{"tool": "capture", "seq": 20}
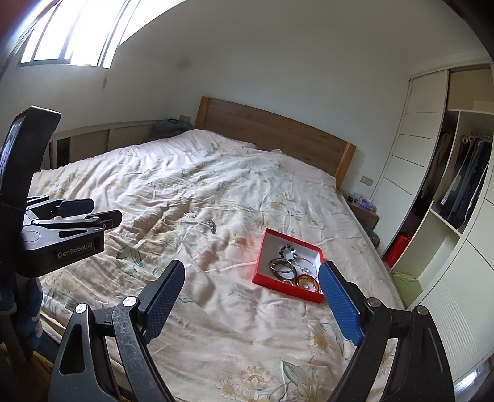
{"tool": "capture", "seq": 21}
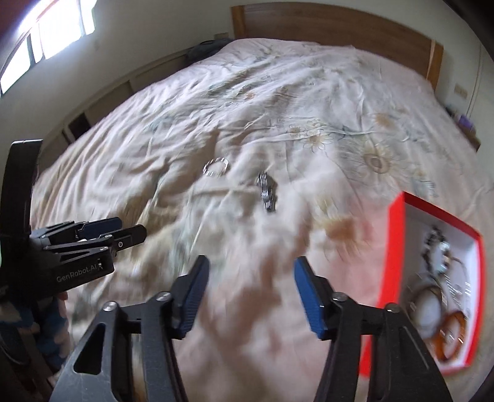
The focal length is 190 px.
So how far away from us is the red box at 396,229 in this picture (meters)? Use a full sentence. From the viewpoint of this photo, the red box at 396,229 is 0.162 m away.
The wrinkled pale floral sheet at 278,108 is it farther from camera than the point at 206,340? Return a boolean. True
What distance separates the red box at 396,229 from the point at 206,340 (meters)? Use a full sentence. Measured point to point, the red box at 396,229 and the point at 206,340 are 0.228 m apart.
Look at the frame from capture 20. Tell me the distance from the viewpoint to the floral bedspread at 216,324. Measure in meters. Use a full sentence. The z-distance from the camera to the floral bedspread at 216,324 is 0.318 m.
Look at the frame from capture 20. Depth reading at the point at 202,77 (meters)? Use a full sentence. From the lens, the point at 202,77 is about 1.838 m away.
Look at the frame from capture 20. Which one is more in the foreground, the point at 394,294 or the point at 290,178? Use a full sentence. Between the point at 394,294 and the point at 290,178, the one more in the foreground is the point at 394,294.
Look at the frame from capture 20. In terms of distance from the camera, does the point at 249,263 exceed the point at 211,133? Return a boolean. False
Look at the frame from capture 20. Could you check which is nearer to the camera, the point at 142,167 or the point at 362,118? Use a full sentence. Looking at the point at 142,167 and the point at 362,118, the camera sits closer to the point at 142,167.
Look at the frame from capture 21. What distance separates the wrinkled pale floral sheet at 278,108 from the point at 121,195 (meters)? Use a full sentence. From the wrinkled pale floral sheet at 278,108 to the point at 121,195 it is 0.347 m.
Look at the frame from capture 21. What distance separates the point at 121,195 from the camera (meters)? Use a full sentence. The picture puts the point at 121,195 at a depth of 0.250 m.
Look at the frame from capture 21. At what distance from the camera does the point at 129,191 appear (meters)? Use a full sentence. Relative to the camera, the point at 129,191 sits at a depth of 0.251 m.
